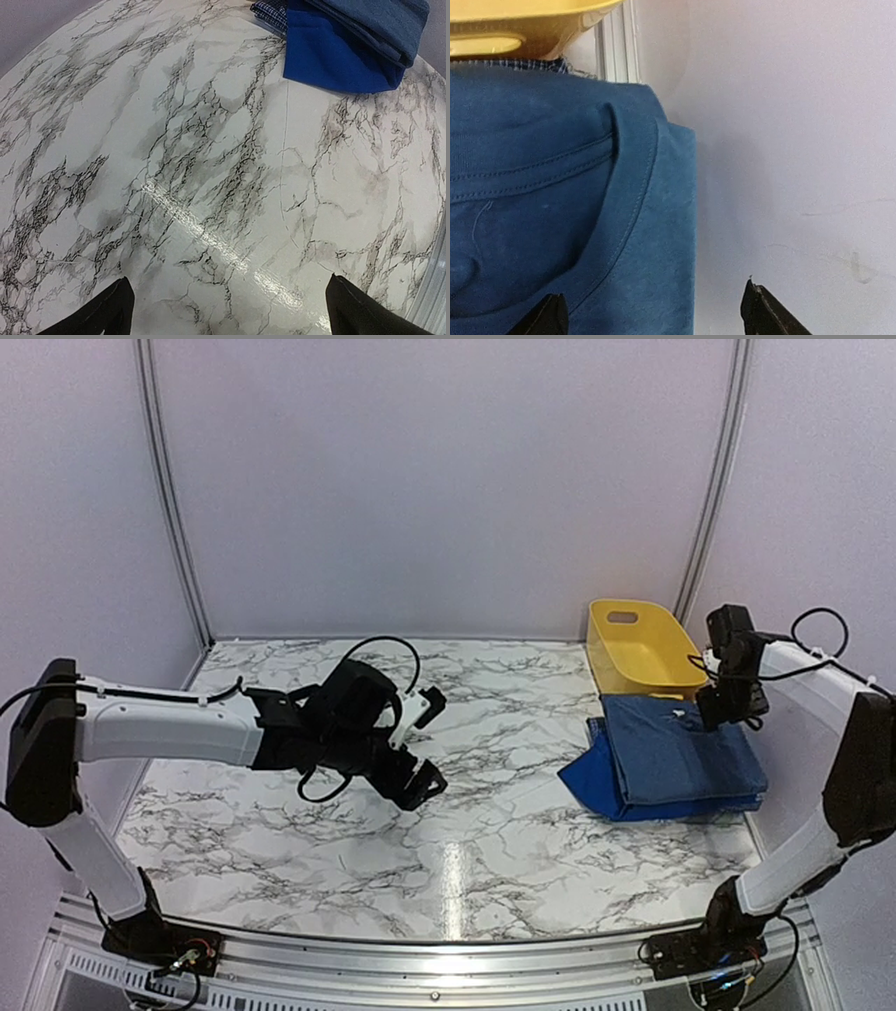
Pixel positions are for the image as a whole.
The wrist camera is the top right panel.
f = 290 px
The separation between the fingertips and the denim-blue garment at (514, 216) measures 67 mm.
